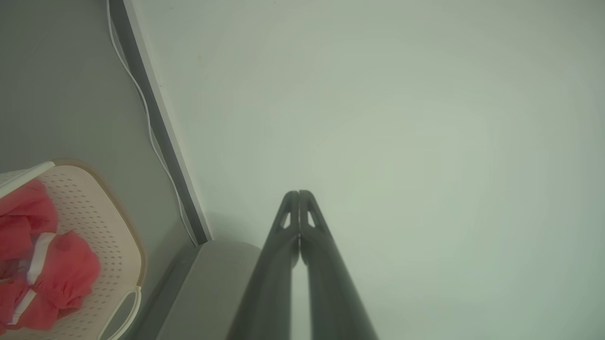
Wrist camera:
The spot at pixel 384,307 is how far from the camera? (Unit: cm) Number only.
113.4
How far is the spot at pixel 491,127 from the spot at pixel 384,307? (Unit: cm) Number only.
92.9
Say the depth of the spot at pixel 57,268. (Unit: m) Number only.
0.323
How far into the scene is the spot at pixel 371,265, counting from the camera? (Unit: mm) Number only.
989
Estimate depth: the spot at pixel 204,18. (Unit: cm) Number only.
57.8
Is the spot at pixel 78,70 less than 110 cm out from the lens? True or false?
True.
